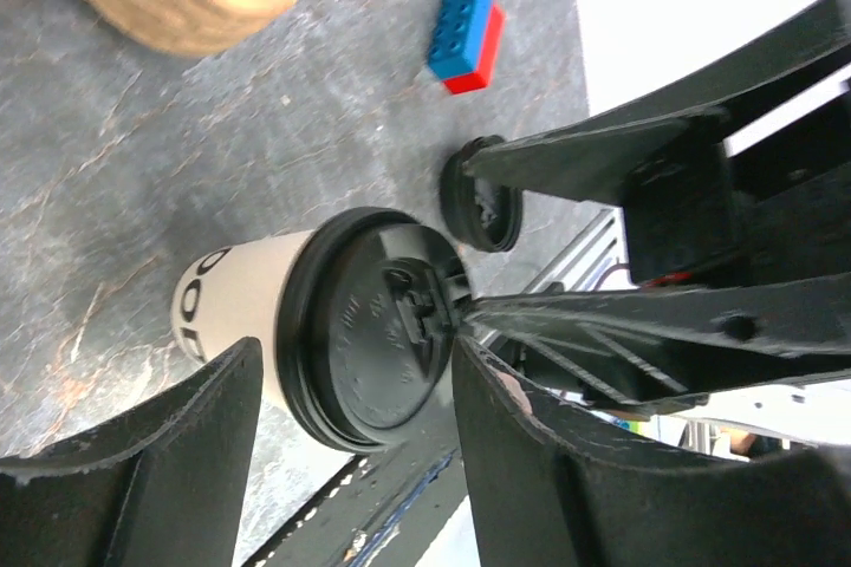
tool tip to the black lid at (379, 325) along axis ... 19 mm
